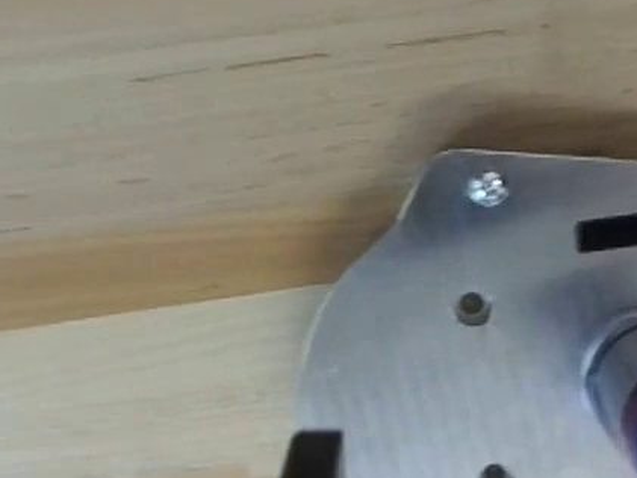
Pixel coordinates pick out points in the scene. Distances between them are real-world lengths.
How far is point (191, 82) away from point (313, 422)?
0.442 ft

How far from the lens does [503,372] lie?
41.7 cm

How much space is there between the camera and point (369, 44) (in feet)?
1.386

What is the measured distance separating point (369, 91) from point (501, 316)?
9.8 cm

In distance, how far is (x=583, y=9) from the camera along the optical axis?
0.421 m

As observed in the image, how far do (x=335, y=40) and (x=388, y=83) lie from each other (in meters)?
0.025

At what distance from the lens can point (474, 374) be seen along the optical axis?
0.417 meters

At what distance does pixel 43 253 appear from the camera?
0.431m

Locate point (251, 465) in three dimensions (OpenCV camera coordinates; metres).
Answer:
(-0.026, 0.090, 0.436)

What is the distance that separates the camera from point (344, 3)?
0.421 metres

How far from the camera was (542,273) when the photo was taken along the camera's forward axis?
1.363 ft

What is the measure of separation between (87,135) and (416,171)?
0.403 feet

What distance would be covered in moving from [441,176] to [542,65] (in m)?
0.059

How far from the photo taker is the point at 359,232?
0.429 m

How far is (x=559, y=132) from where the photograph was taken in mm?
426

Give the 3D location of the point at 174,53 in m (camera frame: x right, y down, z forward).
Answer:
(-0.051, -0.067, 0.423)

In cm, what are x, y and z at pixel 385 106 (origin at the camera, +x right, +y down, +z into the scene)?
(2.6, -4.9, 42.5)

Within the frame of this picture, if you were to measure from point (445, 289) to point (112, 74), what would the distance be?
14.5cm
